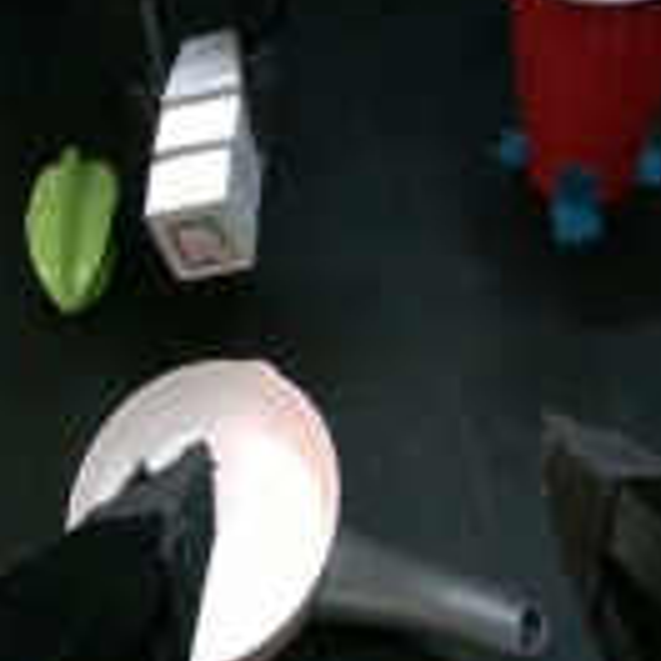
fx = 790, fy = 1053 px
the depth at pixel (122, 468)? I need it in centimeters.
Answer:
Maybe 35.5 cm.
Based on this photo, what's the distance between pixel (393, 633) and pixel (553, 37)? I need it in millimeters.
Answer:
~213 mm
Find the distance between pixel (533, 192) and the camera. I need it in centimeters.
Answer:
I'd estimate 43.4 cm.
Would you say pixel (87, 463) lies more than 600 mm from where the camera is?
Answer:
no
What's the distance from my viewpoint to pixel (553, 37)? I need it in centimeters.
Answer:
The depth is 36.2 cm.
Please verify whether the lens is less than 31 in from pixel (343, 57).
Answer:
yes
